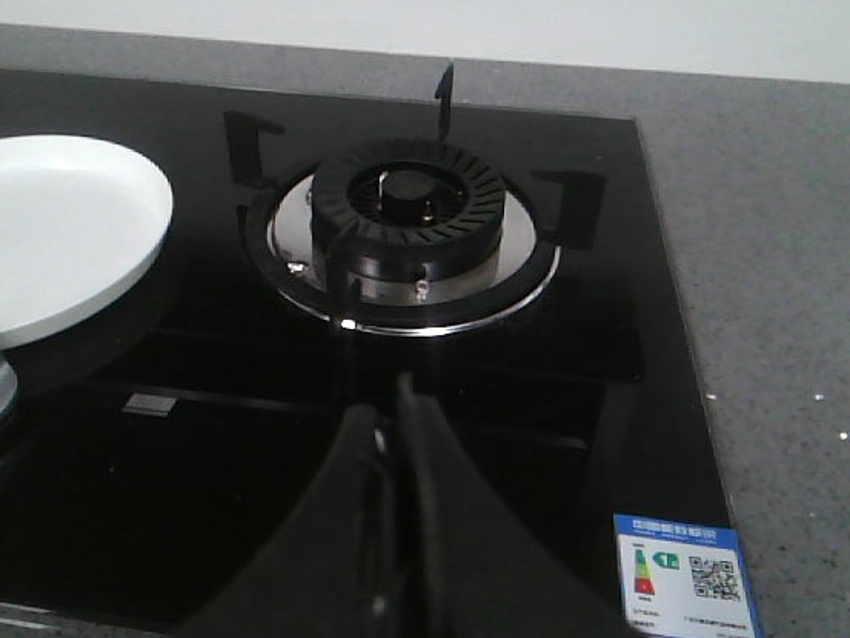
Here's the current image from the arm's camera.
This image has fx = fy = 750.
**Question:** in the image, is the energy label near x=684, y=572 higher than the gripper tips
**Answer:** No.

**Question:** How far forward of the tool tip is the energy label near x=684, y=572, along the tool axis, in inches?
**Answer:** Estimated 4.9 inches.

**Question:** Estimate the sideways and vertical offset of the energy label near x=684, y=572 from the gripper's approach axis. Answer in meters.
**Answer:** Go 0.109 meters right and 0.138 meters down.

